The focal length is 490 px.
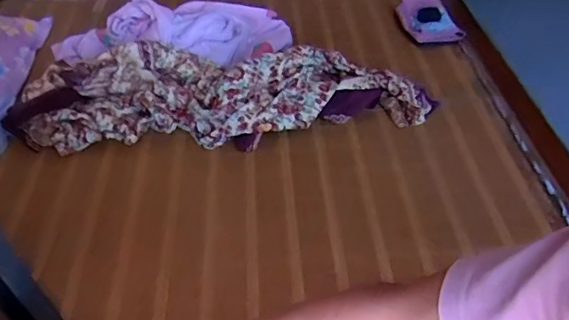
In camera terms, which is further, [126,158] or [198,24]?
[198,24]

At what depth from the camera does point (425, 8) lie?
5.778 ft

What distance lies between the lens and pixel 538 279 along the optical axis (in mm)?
292

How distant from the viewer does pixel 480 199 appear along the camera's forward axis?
1.339 m

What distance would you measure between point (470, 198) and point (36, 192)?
1226 millimetres

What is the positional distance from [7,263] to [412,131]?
1.188 m

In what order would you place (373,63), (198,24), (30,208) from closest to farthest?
(30,208), (198,24), (373,63)

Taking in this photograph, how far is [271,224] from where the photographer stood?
1.338m

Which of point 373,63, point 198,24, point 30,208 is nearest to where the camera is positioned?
point 30,208

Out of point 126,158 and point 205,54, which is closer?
point 126,158

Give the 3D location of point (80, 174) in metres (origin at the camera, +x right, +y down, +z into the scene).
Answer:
(-0.605, 0.043, 1.429)

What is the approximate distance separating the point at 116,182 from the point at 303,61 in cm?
68.7

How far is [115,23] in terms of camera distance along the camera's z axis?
1.738 meters

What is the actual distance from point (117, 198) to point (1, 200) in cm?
31.8

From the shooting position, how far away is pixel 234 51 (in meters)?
1.794

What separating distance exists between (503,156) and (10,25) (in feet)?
5.825

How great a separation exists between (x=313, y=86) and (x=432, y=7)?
0.635 meters

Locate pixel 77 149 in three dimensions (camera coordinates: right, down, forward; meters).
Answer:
(-0.618, -0.031, 1.442)

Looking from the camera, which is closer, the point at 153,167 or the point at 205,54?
the point at 153,167

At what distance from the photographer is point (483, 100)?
4.941ft

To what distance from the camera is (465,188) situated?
1.356 meters

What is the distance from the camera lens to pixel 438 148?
1425mm

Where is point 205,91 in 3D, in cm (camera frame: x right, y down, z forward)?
(-25.5, -22.1, 155.8)
